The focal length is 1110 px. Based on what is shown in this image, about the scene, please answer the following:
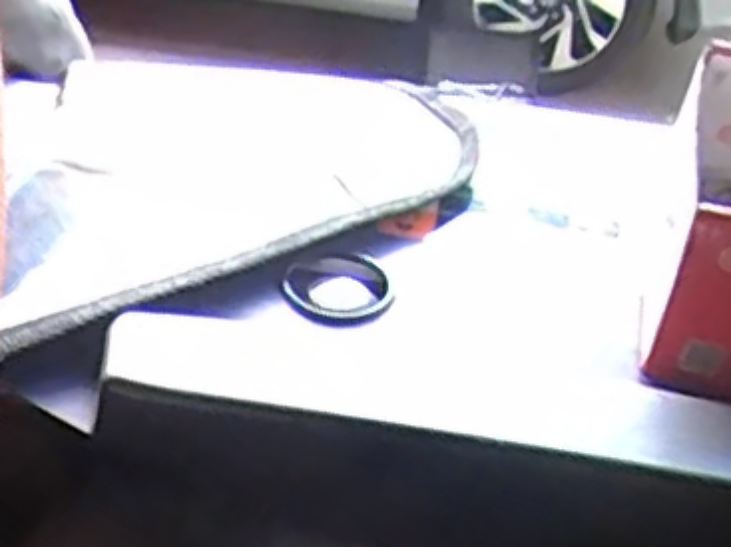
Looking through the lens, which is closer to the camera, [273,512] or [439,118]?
[273,512]

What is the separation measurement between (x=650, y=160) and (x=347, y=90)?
0.634 feet

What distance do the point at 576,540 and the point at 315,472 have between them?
0.326 ft

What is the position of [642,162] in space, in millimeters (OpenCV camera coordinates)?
(161, -65, 649)

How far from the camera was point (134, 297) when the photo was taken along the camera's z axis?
0.451 m

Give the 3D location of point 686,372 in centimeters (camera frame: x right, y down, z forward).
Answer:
(12.7, 4.0, 44.3)

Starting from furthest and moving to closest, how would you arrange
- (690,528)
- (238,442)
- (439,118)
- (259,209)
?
(259,209) > (439,118) > (238,442) > (690,528)

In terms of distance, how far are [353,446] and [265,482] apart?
48mm

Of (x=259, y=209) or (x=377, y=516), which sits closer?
(x=377, y=516)

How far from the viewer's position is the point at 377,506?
1.384 feet

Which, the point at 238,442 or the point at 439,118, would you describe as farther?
the point at 439,118

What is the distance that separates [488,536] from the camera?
1.352 feet

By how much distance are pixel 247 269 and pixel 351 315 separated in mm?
50

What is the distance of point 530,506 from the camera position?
0.397m

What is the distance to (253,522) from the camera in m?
0.437

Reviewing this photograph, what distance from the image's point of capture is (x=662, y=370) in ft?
1.517

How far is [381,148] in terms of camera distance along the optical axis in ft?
2.256

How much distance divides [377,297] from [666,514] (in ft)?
0.555

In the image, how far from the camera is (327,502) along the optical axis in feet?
1.401

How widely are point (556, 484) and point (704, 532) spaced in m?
0.051

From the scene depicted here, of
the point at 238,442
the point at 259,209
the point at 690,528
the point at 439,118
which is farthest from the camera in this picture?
the point at 259,209

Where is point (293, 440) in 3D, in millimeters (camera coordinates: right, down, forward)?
(-27, 63, 414)

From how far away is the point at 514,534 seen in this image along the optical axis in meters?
0.406
